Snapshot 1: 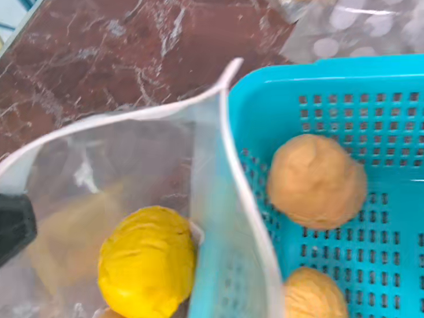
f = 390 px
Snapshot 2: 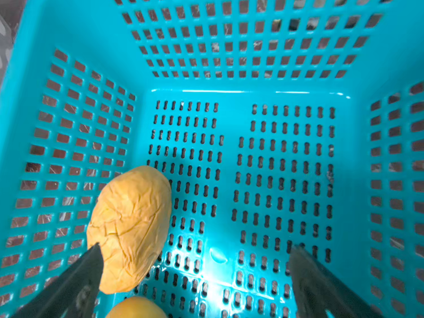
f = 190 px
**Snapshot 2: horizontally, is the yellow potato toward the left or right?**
left

